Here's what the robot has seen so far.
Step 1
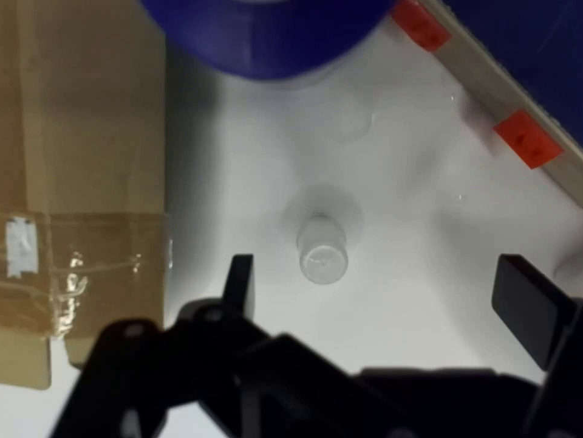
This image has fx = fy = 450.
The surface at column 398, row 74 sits 20.2 centimeters from the camera.
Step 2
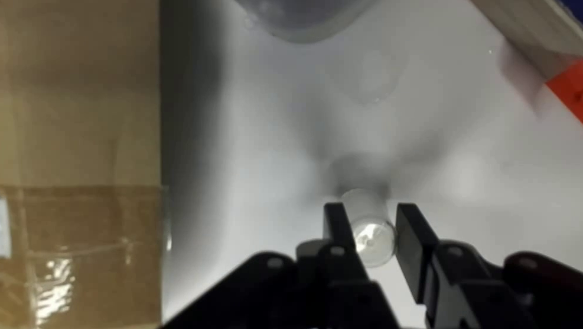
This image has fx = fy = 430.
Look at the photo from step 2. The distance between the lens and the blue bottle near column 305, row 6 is 17.2 centimeters.
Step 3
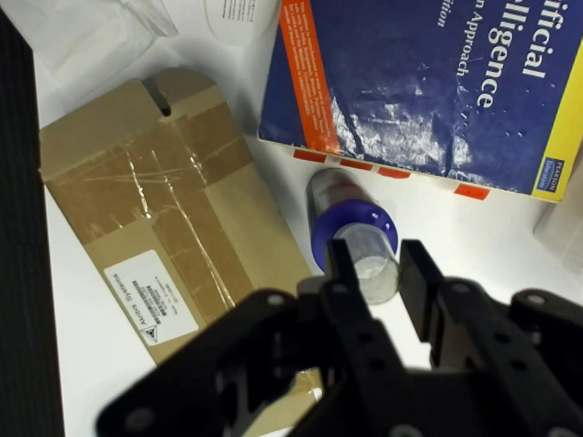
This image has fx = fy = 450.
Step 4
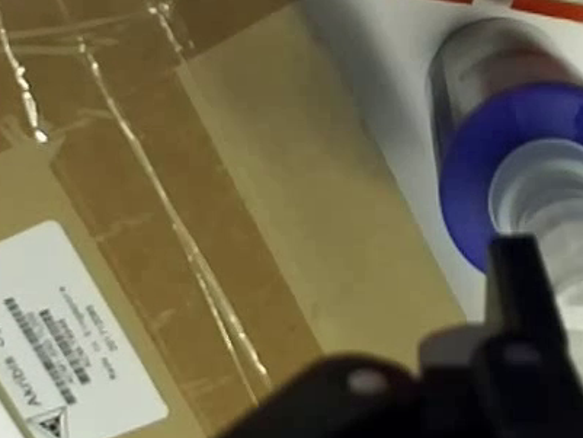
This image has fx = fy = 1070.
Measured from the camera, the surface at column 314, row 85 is 31.7 centimeters away.
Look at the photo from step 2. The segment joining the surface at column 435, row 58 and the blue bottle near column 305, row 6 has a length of 5.6 centimeters.
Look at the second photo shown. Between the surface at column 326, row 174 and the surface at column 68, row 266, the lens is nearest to the surface at column 68, row 266.
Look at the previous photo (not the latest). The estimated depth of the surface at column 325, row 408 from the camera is 8.6 centimeters.
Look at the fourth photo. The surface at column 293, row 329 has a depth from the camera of 33.6 centimeters.
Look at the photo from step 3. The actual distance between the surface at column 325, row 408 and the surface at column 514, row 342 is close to 4.4 centimeters.
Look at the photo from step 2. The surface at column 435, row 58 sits 17.6 centimeters from the camera.
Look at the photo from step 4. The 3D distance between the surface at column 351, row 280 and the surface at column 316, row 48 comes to 7.2 centimeters.
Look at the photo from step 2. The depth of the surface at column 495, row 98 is 17.9 centimeters.
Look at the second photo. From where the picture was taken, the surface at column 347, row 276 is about 11.3 centimeters away.
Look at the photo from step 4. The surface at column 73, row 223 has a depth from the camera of 33.4 centimeters.
